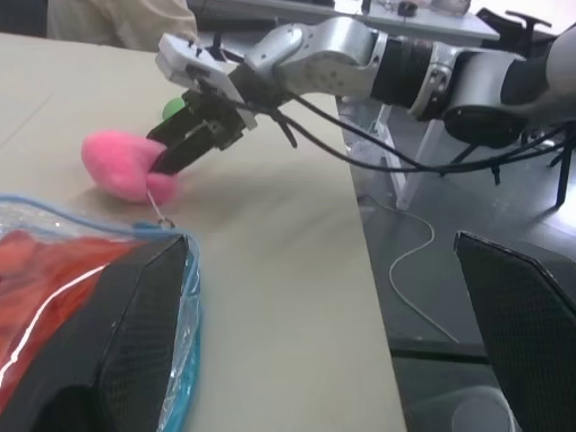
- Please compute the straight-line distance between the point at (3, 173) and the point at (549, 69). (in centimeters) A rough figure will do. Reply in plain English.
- It comes to 47 centimetres.
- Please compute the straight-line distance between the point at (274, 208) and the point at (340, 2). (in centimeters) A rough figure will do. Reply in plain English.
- It comes to 95 centimetres.
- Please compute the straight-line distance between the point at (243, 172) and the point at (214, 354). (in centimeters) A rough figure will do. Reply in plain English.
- It comes to 22 centimetres.
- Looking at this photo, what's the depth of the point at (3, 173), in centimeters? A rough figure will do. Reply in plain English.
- 41 centimetres from the camera.
